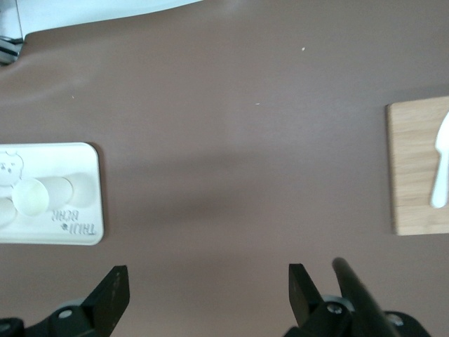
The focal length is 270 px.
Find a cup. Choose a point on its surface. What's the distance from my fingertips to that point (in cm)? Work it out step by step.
Where the fingertips would meet: pixel (208, 268), depth: about 16.4 cm
Cup: pixel (31, 196), depth: about 51.3 cm
Forward = object depth - fingertip depth = 51.3 - 16.4 = 34.9 cm
Right of the fingertips: about -36.0 cm
Down from the fingertips: about -0.8 cm
Total distance = sqrt(forward^2 + right^2 + down^2) = sqrt(34.9^2 + (-36.0)^2 + (-0.8)^2) = 50.1 cm
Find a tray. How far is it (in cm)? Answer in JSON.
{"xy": [84, 239], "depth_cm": 58.8}
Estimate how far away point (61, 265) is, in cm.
60.9
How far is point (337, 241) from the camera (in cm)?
51.9
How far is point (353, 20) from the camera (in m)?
0.474
